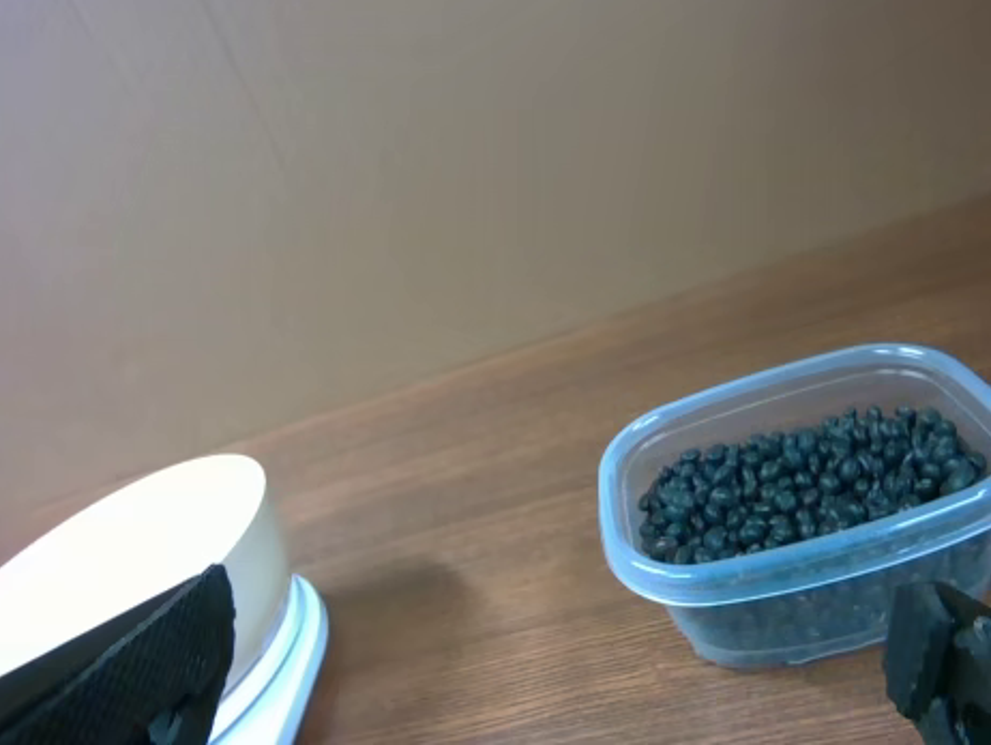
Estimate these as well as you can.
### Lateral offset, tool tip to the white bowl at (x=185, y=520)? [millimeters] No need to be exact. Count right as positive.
-226

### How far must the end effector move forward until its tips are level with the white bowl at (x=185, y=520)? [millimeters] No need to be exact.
252

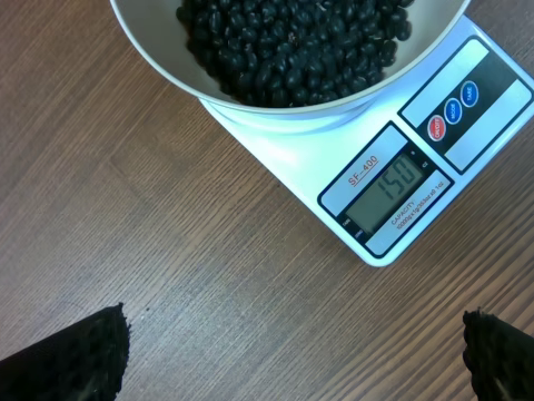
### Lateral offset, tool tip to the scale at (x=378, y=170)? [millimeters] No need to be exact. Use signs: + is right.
46

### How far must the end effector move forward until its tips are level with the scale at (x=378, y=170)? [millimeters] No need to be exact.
137

